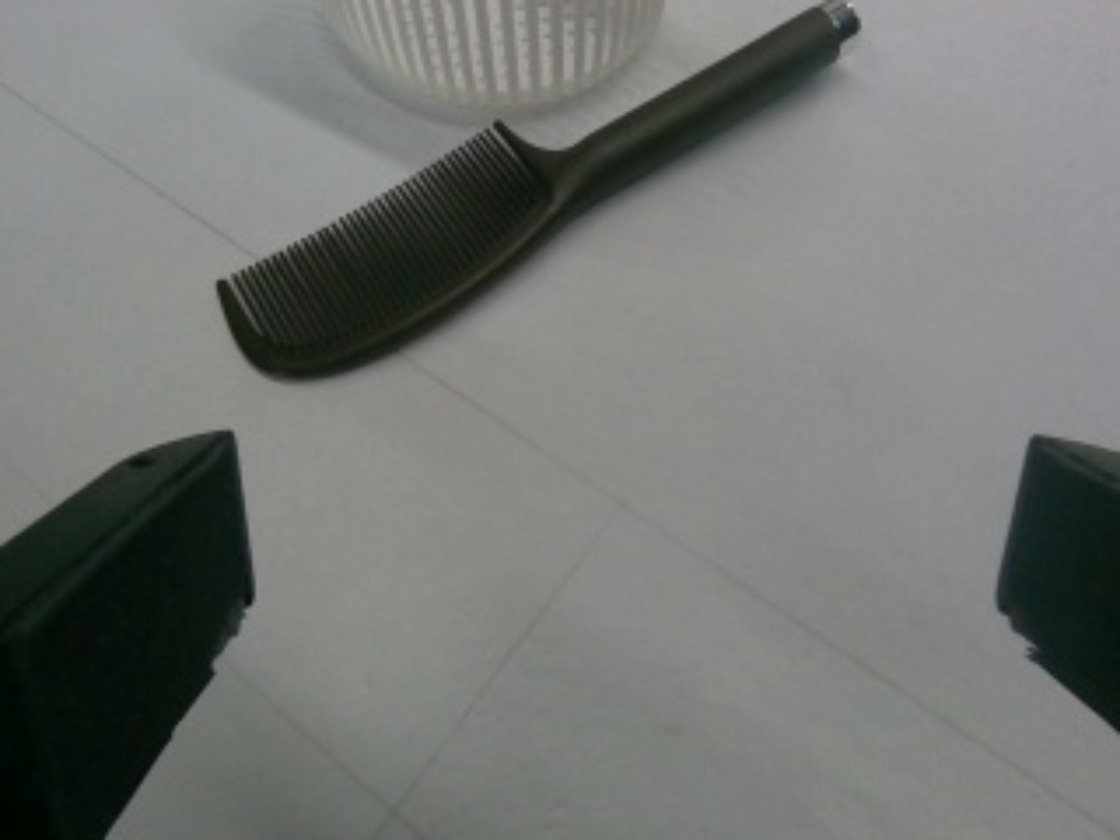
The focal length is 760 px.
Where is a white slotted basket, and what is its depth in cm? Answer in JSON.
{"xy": [484, 54], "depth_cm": 23.2}
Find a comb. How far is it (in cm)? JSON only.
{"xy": [327, 306], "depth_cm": 22.7}
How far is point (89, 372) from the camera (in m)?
0.226
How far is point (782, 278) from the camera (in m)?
0.227
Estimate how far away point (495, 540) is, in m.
0.201
